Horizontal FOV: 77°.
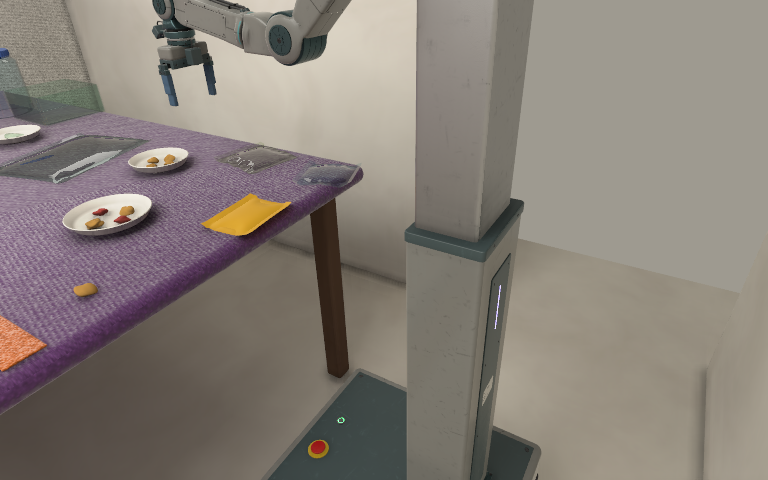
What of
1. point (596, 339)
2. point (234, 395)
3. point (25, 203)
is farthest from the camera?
point (596, 339)

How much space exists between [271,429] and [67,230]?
0.82 meters

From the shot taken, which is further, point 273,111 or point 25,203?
point 273,111

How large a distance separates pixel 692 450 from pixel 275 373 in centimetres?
129.3

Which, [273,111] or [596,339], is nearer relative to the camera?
[596,339]

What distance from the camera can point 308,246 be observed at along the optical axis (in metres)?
2.31

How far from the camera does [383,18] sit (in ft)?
5.22

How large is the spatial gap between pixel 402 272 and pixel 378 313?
23.3 centimetres

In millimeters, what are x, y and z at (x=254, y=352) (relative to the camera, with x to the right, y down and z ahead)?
(-471, 409, 1749)

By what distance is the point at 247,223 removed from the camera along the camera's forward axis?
993 millimetres

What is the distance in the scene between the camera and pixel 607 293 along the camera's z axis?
200.4cm

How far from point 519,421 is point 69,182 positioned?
1.42m

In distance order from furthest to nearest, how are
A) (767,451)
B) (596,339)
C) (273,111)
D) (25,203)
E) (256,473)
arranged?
(273,111) > (596,339) > (256,473) > (25,203) > (767,451)

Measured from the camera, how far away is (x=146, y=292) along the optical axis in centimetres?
81.2

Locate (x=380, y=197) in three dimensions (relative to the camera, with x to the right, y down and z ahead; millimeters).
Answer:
(-14, -172, 1942)

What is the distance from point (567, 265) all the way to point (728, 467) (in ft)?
3.81

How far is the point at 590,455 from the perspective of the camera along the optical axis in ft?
4.47

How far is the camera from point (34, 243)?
96.0 cm

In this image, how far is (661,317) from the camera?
6.122ft

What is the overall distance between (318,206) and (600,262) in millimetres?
1570

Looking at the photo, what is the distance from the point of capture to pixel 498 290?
68.8 centimetres

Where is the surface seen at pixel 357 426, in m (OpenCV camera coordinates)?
(-0.064, 0.448, 1.155)

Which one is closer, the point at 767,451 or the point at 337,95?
the point at 767,451
